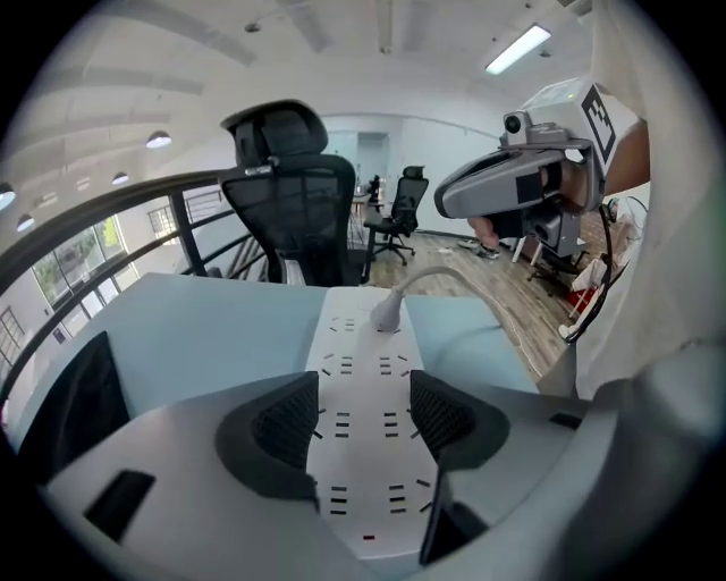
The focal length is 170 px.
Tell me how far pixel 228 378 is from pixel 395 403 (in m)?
0.15

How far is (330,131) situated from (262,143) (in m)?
4.72

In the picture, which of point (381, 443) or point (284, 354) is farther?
point (284, 354)

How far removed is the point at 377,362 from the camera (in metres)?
0.13

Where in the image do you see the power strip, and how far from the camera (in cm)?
(362, 342), 14.2 cm

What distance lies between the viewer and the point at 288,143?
1.212 feet

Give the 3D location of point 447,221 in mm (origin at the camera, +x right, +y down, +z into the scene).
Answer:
(1583, -1262, 3032)

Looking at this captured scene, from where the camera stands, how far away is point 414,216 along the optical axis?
1927 mm

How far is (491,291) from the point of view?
1.72m

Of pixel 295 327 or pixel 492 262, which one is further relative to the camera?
pixel 492 262

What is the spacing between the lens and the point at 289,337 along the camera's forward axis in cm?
17.5

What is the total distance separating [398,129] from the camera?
3.07 meters

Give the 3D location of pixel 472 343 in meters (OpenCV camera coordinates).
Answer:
(0.126, 0.068, 0.179)

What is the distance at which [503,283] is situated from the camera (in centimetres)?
187.5

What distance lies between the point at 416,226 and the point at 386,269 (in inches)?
26.66

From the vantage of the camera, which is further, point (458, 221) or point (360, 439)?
point (458, 221)

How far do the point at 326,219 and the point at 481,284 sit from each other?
1997 mm

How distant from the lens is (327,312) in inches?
6.75
